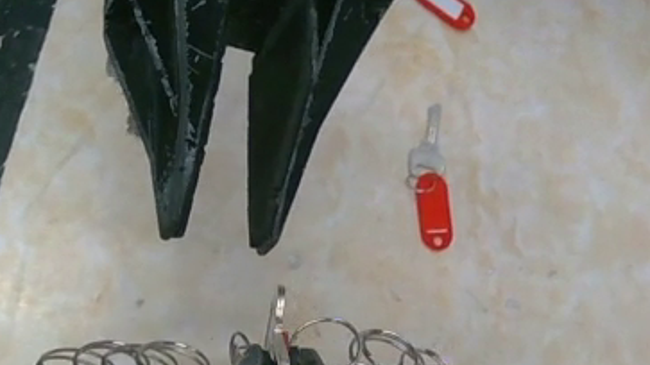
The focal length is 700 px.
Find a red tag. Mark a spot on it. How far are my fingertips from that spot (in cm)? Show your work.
Where the fingertips would meet: pixel (288, 364), depth ≈ 14.9 cm
Red tag: pixel (432, 190), depth ≈ 43.7 cm
Ahead = object depth - fingertip depth = 43.7 - 14.9 = 28.8 cm
Right of the fingertips ≈ 8.2 cm
Down from the fingertips ≈ -6.9 cm
Distance = sqrt(ahead^2 + right^2 + down^2) = sqrt(28.8^2 + 8.2^2 + (-6.9)^2) = 30.7 cm
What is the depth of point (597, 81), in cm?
49.5
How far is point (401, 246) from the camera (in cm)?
42.9
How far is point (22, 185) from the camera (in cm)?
37.0
